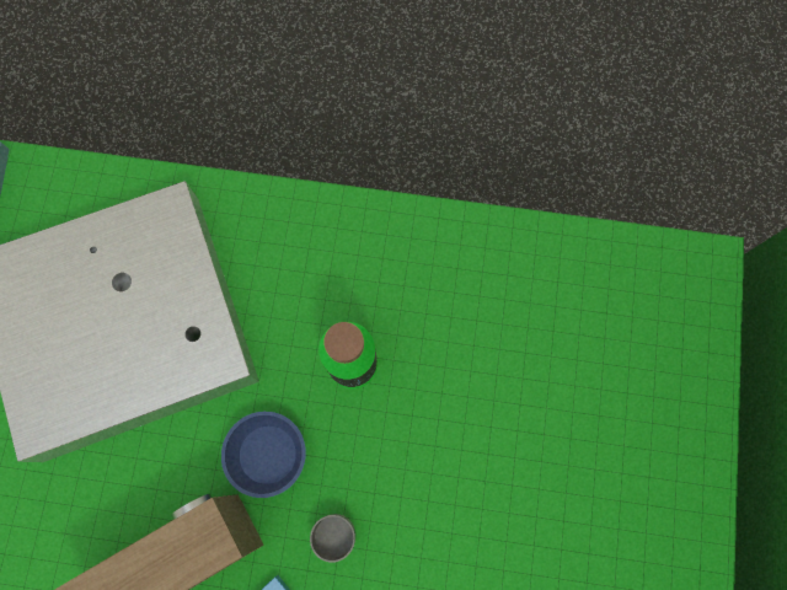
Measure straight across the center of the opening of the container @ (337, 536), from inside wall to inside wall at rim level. 3.5 cm
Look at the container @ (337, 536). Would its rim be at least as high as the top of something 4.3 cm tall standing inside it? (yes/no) No
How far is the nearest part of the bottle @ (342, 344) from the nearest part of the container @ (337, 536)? 10.9 cm
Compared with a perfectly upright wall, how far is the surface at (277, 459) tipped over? 90 degrees
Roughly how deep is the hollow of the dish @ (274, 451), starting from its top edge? 2.2 cm
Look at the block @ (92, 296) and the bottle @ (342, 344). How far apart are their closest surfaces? 6.4 cm
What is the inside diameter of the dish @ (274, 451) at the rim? 6.6 cm
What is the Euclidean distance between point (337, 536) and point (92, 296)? 29.8 cm
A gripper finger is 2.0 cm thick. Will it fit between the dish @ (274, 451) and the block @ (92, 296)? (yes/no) Yes
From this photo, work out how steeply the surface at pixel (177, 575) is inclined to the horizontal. 0 degrees
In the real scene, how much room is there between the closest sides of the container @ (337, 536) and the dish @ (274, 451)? 3.7 cm
